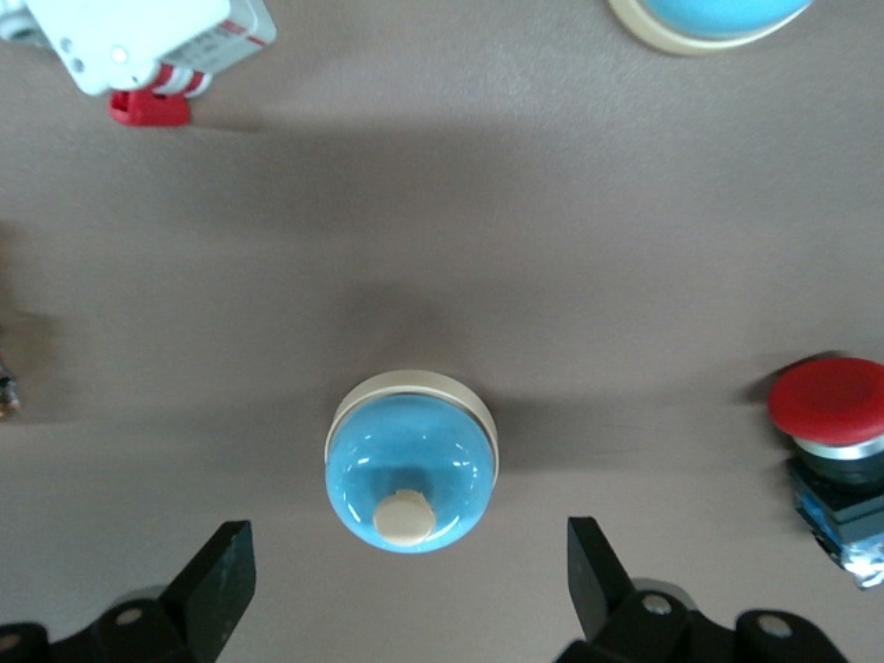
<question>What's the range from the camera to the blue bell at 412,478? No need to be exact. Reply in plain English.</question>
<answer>Roughly 17 cm from the viewpoint.</answer>
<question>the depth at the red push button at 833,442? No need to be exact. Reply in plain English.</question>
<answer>The depth is 16 cm.</answer>
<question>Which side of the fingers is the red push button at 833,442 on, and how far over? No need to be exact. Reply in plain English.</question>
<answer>Maybe 13 cm to the right.</answer>
